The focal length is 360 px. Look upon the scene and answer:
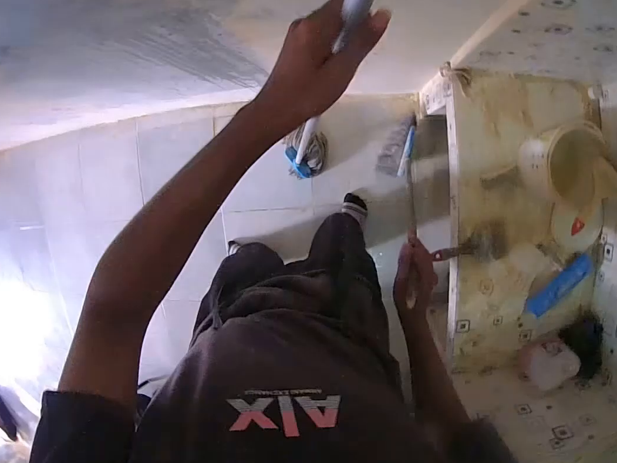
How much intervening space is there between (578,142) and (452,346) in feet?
2.140

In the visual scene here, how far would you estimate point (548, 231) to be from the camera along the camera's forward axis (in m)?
0.799

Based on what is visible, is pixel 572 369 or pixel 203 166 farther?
pixel 572 369

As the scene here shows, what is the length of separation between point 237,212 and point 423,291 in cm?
109.0

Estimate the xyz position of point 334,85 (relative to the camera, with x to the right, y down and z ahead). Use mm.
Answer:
(19, -116, 268)

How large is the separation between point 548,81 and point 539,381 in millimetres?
802

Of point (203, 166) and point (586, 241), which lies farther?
point (586, 241)

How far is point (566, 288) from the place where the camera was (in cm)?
81.2

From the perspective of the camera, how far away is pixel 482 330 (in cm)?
89.4

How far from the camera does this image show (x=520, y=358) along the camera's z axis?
2.850ft

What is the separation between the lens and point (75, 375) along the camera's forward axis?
0.267m

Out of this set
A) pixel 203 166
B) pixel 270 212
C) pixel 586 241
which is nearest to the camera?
pixel 203 166

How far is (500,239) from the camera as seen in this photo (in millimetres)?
825

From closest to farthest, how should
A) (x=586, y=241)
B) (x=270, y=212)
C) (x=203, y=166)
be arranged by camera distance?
(x=203, y=166) < (x=586, y=241) < (x=270, y=212)

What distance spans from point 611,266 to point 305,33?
98.1 cm

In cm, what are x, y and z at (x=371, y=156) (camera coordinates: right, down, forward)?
(25.2, -30.3, 142.3)

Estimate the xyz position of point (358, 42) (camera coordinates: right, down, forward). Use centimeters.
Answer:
(3.6, -14.8, 25.1)

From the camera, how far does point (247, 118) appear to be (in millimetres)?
286

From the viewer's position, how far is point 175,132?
1.577 meters

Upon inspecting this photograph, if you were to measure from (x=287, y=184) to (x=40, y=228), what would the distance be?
6.093ft

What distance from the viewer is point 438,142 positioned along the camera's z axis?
129.0cm

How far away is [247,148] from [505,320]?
893mm
